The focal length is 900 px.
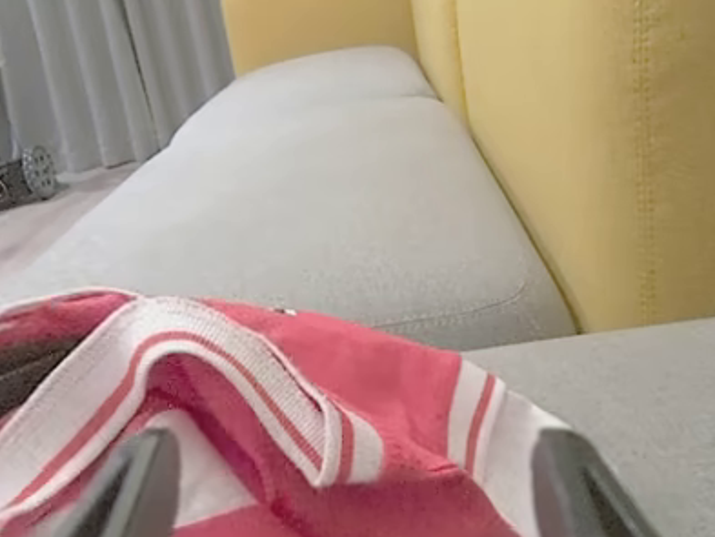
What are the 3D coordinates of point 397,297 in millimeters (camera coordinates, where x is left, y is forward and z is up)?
(-31, 705, -24)

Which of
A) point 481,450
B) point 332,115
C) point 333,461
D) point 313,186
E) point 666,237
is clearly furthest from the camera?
point 332,115

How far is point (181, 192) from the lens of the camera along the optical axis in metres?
1.099

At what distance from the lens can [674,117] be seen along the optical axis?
586 mm

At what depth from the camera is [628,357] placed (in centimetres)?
45.4

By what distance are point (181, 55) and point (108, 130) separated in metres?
0.434

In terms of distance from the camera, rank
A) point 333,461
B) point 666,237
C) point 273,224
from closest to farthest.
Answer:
1. point 333,461
2. point 666,237
3. point 273,224

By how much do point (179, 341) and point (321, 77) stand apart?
2.028m

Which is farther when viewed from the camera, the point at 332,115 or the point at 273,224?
the point at 332,115

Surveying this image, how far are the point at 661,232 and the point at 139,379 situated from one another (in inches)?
18.97

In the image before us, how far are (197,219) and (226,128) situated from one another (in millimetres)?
759

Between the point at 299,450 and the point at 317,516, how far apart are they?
2.0 centimetres

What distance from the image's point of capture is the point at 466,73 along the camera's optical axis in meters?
1.509

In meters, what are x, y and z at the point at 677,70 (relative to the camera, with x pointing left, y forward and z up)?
(-0.197, 0.576, 0.121)

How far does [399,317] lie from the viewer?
2.249 feet

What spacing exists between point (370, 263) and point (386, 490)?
547mm

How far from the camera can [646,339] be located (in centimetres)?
48.5

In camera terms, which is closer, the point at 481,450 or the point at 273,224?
the point at 481,450

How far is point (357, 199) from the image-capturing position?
3.060ft

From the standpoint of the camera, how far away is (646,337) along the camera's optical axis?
0.485 m

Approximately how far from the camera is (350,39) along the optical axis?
2.870 m

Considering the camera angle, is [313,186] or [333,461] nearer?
[333,461]

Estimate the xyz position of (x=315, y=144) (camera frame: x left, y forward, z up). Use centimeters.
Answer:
(5.8, 127.8, 16.9)
